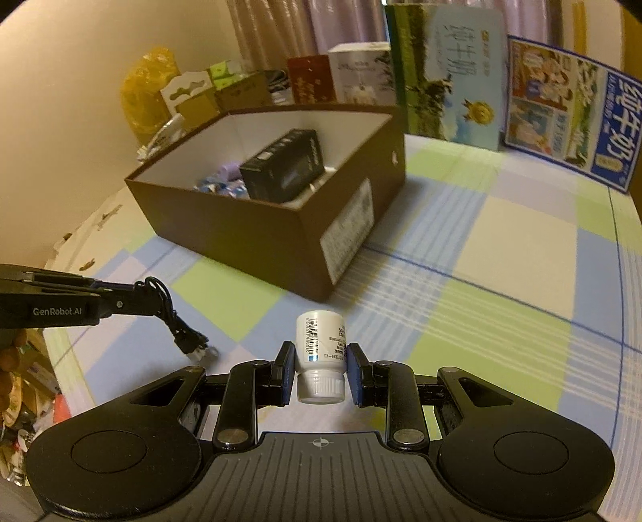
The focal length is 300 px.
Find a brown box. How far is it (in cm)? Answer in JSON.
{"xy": [299, 245], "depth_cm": 24.7}
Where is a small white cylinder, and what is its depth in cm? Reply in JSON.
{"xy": [319, 329], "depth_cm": 13.8}
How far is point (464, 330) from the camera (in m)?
0.25
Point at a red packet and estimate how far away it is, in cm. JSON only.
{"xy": [311, 75], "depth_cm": 55.0}
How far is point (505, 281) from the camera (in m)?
0.28
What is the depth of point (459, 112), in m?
0.44
